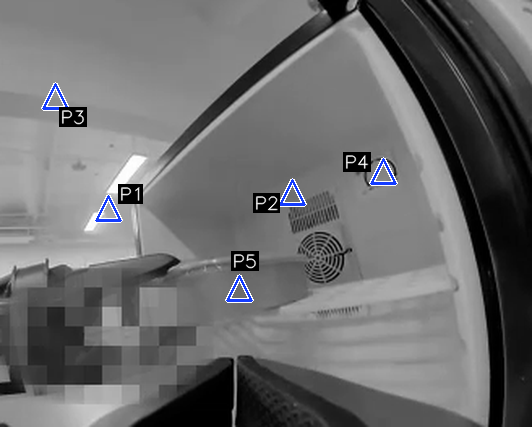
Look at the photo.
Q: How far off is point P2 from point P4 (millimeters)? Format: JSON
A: {"result_mm": 149}
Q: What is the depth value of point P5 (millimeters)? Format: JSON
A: {"result_mm": 195}
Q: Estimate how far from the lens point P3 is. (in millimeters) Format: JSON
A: {"result_mm": 978}
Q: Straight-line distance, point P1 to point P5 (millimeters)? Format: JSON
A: {"result_mm": 4858}
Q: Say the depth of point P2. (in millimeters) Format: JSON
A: {"result_mm": 416}
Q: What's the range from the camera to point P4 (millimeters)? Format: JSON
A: {"result_mm": 326}
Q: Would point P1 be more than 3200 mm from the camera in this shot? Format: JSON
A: {"result": true}
